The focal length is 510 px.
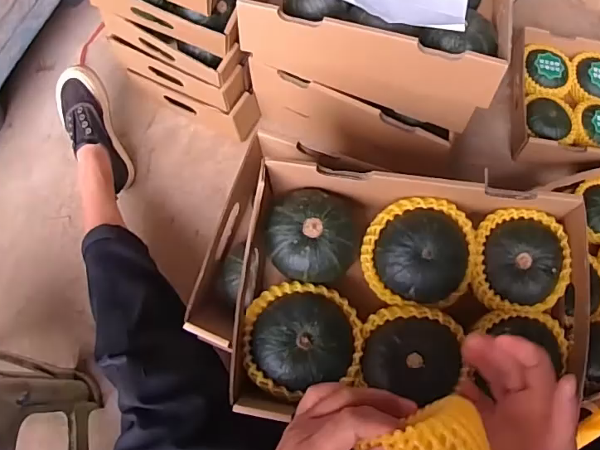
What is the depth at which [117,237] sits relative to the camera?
27.89 inches

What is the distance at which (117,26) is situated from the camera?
747mm

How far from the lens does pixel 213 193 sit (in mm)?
873

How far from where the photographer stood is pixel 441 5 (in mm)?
600

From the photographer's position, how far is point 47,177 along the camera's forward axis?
0.884 meters

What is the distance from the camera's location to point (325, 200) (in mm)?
524

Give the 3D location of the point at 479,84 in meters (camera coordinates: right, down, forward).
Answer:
(0.214, -0.166, 0.567)

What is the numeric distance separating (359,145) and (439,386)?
469 mm

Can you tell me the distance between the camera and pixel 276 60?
2.344 ft

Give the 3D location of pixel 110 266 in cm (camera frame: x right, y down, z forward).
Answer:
(-25.9, 6.4, 66.4)

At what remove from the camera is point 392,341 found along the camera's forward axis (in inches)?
19.49

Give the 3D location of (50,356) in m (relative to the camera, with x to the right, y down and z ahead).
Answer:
(-0.420, 0.235, 0.764)

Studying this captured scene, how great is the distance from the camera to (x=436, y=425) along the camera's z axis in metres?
0.279

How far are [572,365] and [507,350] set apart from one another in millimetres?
200
